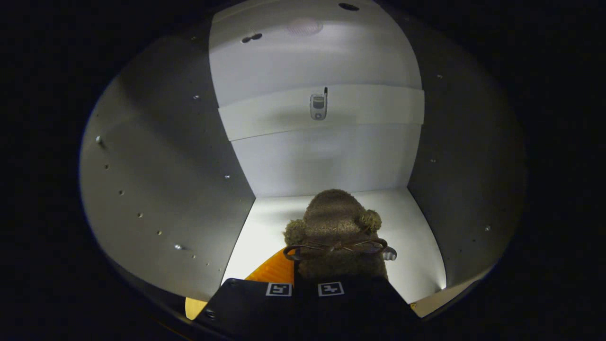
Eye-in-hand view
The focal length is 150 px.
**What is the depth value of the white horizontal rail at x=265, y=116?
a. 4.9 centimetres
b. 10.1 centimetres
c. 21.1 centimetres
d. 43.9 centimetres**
c

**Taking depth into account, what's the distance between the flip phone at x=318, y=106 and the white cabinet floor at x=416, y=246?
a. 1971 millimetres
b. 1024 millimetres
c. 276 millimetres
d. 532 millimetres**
c

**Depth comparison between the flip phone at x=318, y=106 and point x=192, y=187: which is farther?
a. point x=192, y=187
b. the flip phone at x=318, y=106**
b

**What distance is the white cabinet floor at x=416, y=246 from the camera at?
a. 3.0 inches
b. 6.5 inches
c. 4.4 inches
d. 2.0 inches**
b

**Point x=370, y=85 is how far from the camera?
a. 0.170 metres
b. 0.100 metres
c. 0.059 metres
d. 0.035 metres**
a

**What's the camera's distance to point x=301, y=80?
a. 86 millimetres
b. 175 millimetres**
b

